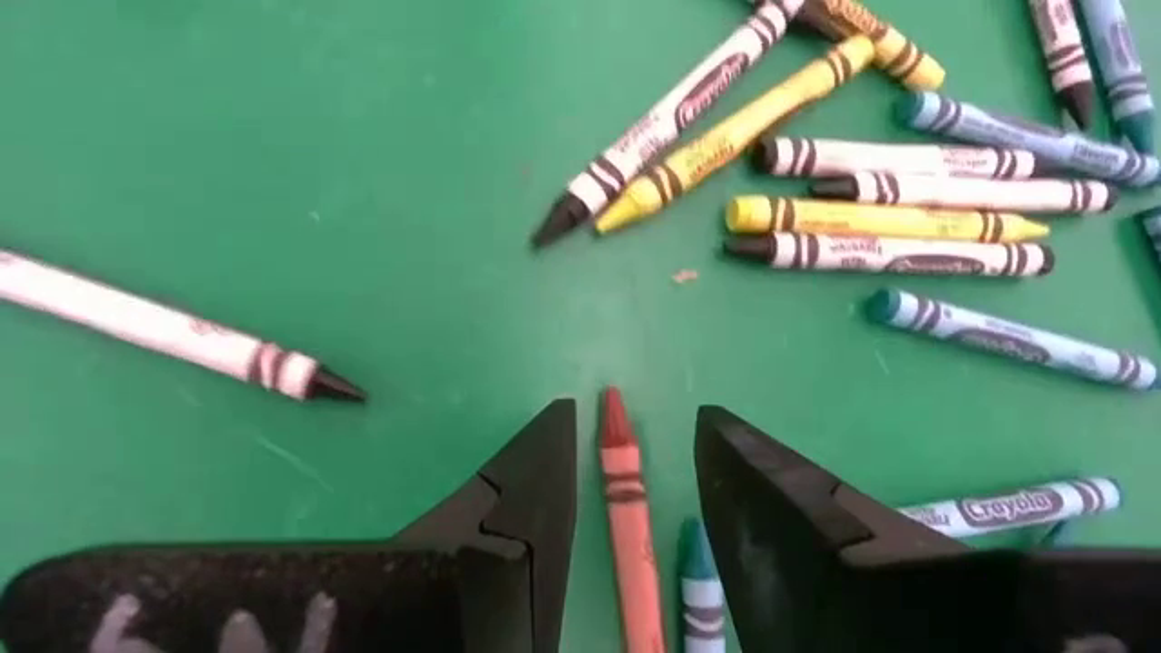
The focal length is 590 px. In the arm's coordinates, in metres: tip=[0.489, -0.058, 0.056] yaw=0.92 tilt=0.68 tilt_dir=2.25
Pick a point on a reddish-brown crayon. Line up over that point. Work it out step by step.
Reddish-brown crayon: at (624, 490)
Where the gripper would land: (621, 439)
Offset right in the image ≈ 0.001 m
Offset up in the image ≈ -0.009 m
Image right, in the arm's axes = (cos(yaw), sin(yaw)) = (cos(0.92), sin(0.92)) = (0.606, 0.796)
Image up, in the arm's axes = (-sin(yaw), cos(yaw)) = (-0.796, 0.606)
Move = offset right * image right + offset up * image up = 0.001 * (0.606, 0.796) + (-0.009) * (-0.796, 0.606) = (0.008, -0.005) m
New position = tip + move = (0.489, -0.058) + (0.008, -0.005) = (0.497, -0.063) m
Length of the move = sqrt(0.008^2 + (-0.005)^2) = 0.009 m
Already lined up (within 0.02 m)? 0.009 < 0.02, so yes
